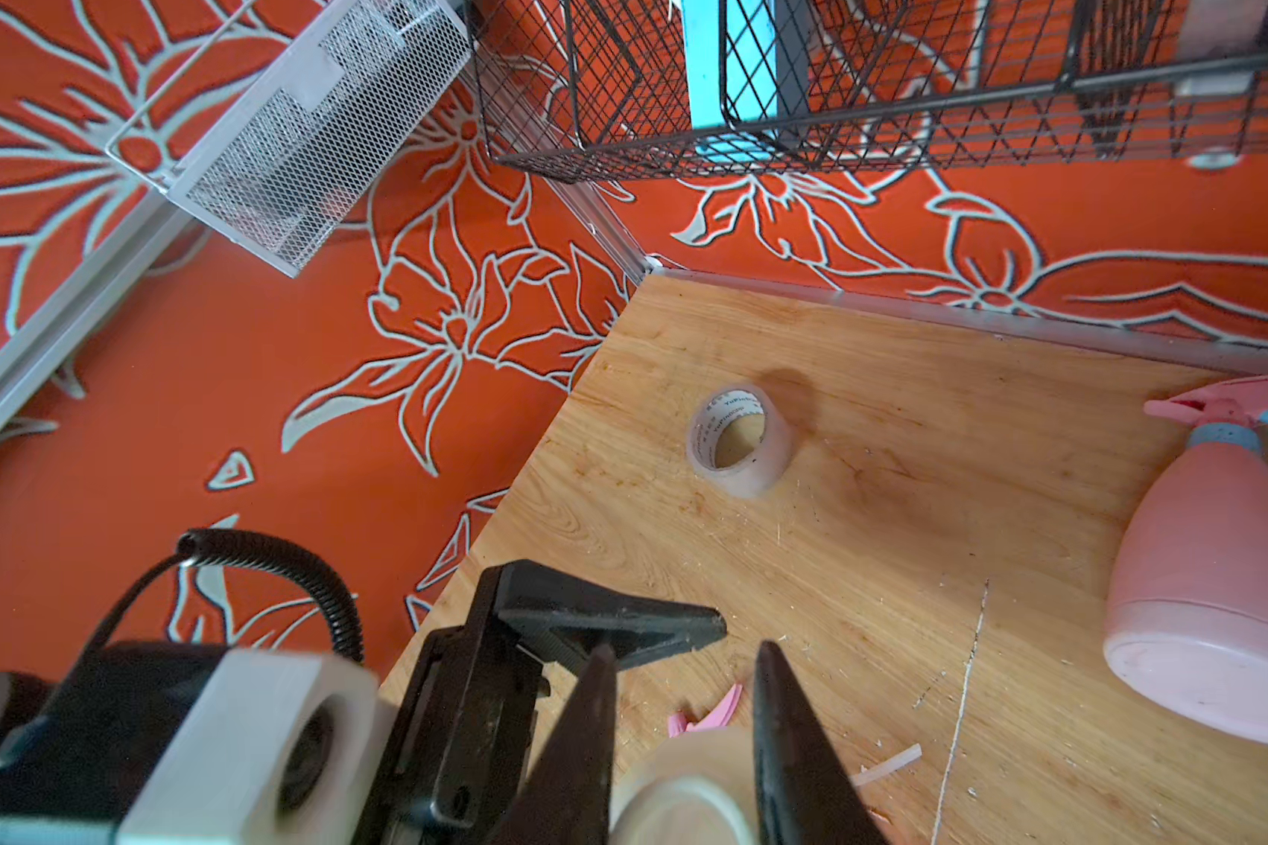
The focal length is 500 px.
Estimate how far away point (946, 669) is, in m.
0.33
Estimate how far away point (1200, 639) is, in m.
0.22
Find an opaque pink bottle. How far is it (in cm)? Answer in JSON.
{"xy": [1226, 587], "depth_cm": 22.3}
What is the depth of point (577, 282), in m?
0.74
